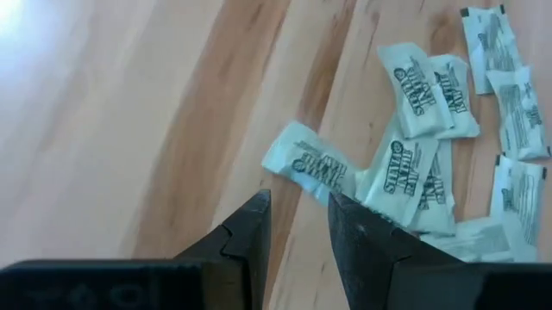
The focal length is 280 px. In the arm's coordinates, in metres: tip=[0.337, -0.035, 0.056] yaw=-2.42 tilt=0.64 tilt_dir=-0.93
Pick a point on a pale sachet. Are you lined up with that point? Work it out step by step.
Pale sachet: at (423, 108)
Where the gripper would land, going straight down: (290, 217)
Offset right in the image ≈ 0.086 m
Offset up in the image ≈ 0.067 m
Image right, in the arm's axes = (cos(yaw), sin(yaw)) = (cos(-2.42), sin(-2.42)) = (-0.751, -0.661)
Image up, in the arm's axes = (-sin(yaw), cos(yaw)) = (0.661, -0.751)
Move = offset right × image right + offset up × image up = 0.086 × (-0.751, -0.661) + 0.067 × (0.661, -0.751) = (-0.020, -0.107) m
Target = tip + move = (0.337, -0.035) + (-0.020, -0.107) = (0.317, -0.142) m
Length of the move = √((-0.020)² + (-0.107)²) = 0.109 m
Lined up (within 0.02 m)? 0.109 ≥ 0.02, so no
